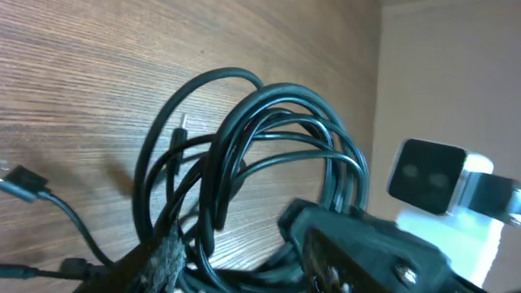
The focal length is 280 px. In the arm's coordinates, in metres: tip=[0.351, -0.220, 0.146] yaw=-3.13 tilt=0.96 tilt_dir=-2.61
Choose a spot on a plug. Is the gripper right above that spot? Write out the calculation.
Plug: at (23, 185)
Where the gripper would land: (67, 179)
Offset right in the picture ≈ -0.026 m
Offset up in the picture ≈ -0.001 m
Picture right, in the arm's axes = (cos(yaw), sin(yaw)) = (cos(-3.13), sin(-3.13)) = (-1.000, -0.012)
Picture up, in the arm's axes = (-sin(yaw), cos(yaw)) = (0.012, -1.000)
Move = offset right × picture right + offset up × picture up = -0.026 × (-1.000, -0.012) + (-0.001) × (0.012, -1.000) = (0.026, 0.001) m
New position = tip + move = (0.351, -0.220) + (0.026, 0.001) = (0.377, -0.219) m
Distance to move = √(0.026² + 0.001²) = 0.026 m
Lined up (within 0.02 m)? 0.026 ≥ 0.02, so no
